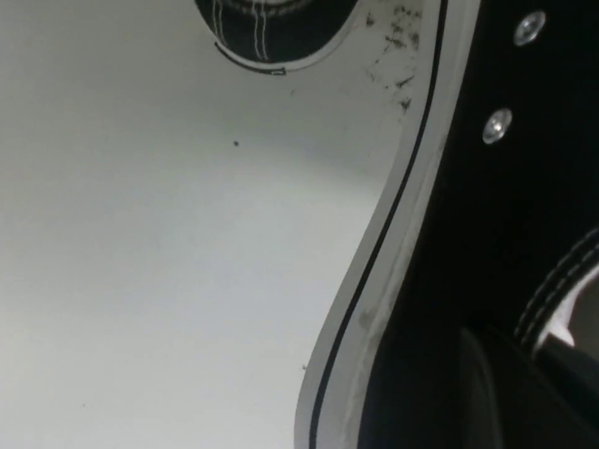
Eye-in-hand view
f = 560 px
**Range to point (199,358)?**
approx. 13.9 inches

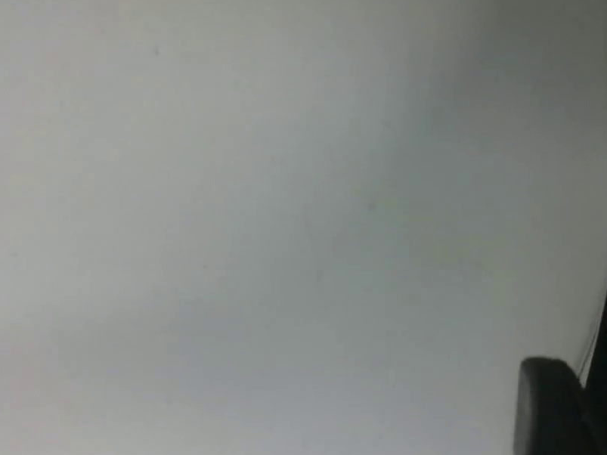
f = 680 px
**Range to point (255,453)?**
approx. 9.0 inches

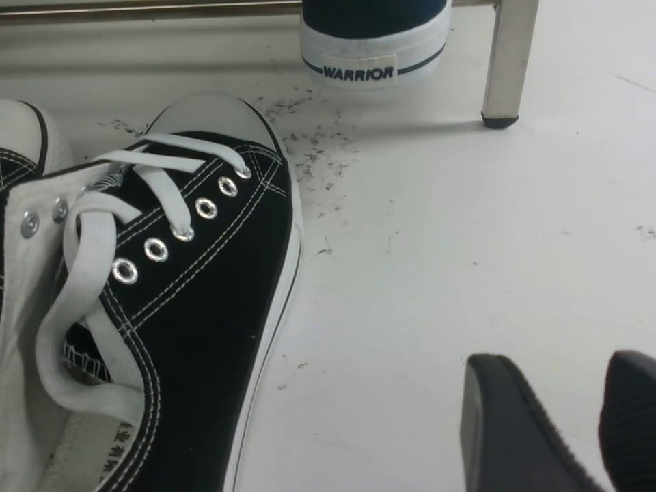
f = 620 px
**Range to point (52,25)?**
approx. 22.0 inches

